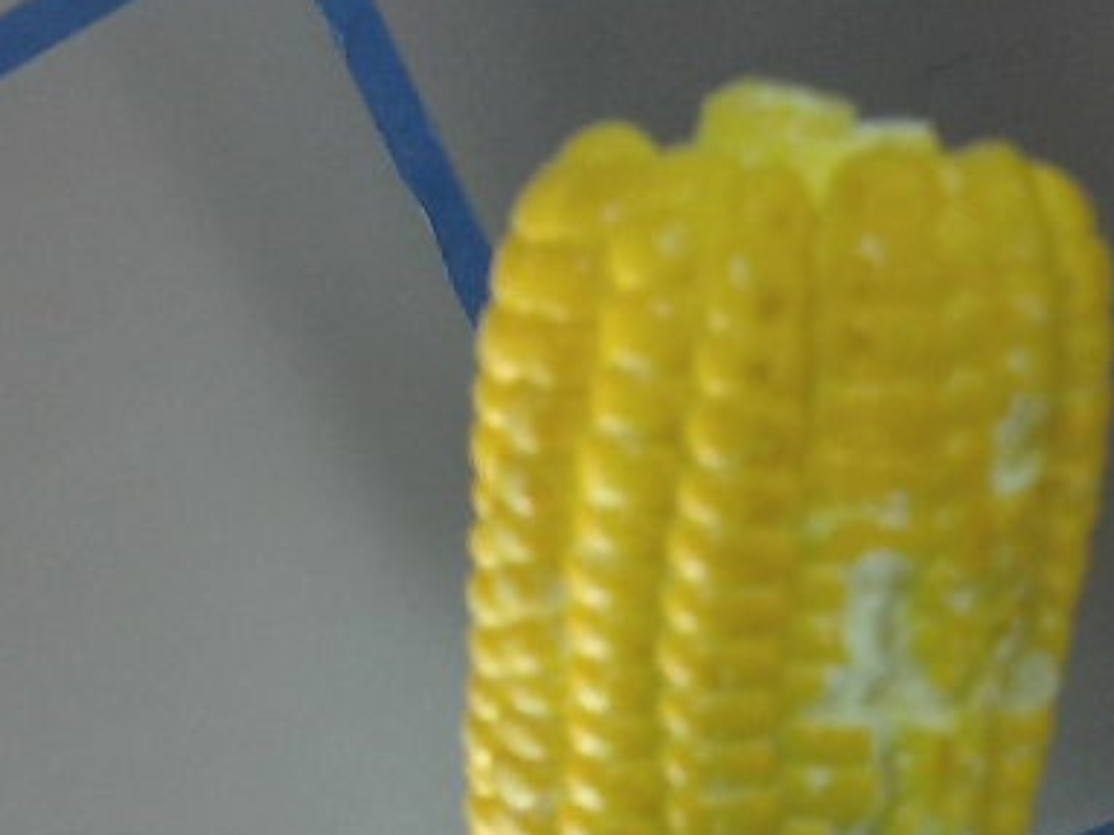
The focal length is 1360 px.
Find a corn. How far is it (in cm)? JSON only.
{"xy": [798, 347], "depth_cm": 12.5}
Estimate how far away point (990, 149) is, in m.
0.135
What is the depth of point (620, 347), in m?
0.128
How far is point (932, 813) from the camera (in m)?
0.136
